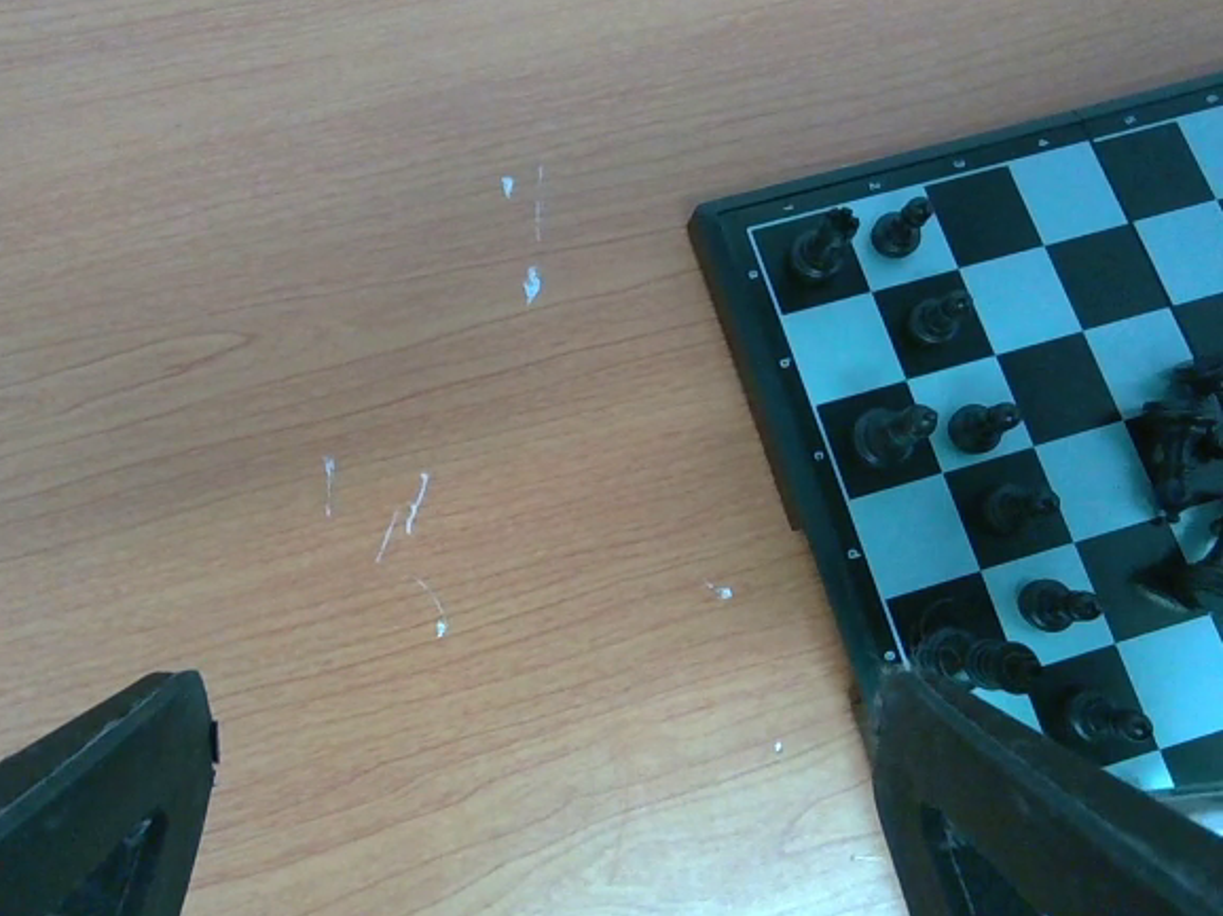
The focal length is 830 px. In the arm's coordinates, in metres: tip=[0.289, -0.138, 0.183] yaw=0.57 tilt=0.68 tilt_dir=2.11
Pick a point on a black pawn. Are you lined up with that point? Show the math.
Black pawn: pixel (896, 235)
Going straight down, the gripper lands at: (532, 663)
Error right in the image ≈ 0.118 m
Error up in the image ≈ 0.136 m
Image right, in the arm's axes = (cos(yaw), sin(yaw)) = (cos(0.57), sin(0.57)) = (0.842, 0.540)
Image up, in the arm's axes = (-sin(yaw), cos(yaw)) = (-0.540, 0.842)
Move = error right * image right + error up * image up = 0.118 * (0.842, 0.540) + 0.136 * (-0.540, 0.842) = (0.026, 0.178) m
Target = tip + move = (0.289, -0.138) + (0.026, 0.178) = (0.315, 0.040) m
Length of the move = sqrt(0.026^2 + 0.178^2) = 0.180 m
Lined up (within 0.02 m)? 0.180 >= 0.02, so no
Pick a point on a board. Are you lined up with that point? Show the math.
Board: pixel (1075, 225)
Going straight down, the gripper lands at: (532, 663)
Error right in the image ≈ 0.184 m
Error up in the image ≈ 0.143 m
Image right, in the arm's axes = (cos(yaw), sin(yaw)) = (cos(0.57), sin(0.57)) = (0.842, 0.540)
Image up, in the arm's axes = (-sin(yaw), cos(yaw)) = (-0.540, 0.842)
Move = error right * image right + error up * image up = 0.184 * (0.842, 0.540) + 0.143 * (-0.540, 0.842) = (0.078, 0.220) m
Target = tip + move = (0.289, -0.138) + (0.078, 0.220) = (0.367, 0.082) m
Length of the move = sqrt(0.078^2 + 0.220^2) = 0.233 m
Lined up (within 0.02 m)? 0.233 >= 0.02, so no
